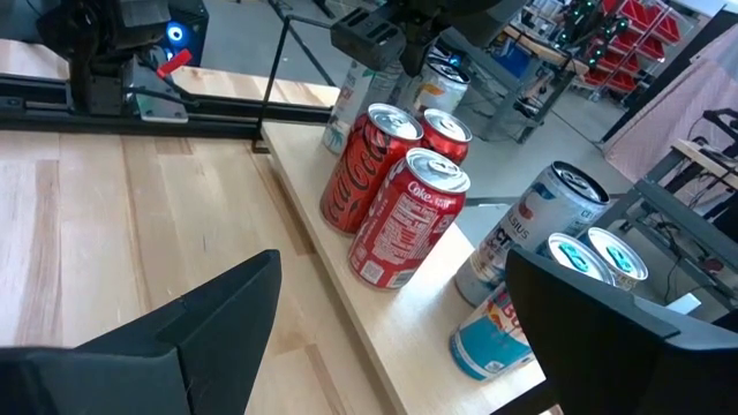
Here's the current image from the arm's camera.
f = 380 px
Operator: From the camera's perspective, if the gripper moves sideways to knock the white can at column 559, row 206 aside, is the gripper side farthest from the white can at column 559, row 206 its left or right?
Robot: left
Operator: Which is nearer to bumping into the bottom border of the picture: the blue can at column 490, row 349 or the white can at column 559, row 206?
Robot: the blue can
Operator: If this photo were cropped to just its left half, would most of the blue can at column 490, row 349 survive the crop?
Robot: no
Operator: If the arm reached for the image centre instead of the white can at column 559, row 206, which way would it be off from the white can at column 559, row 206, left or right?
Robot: left
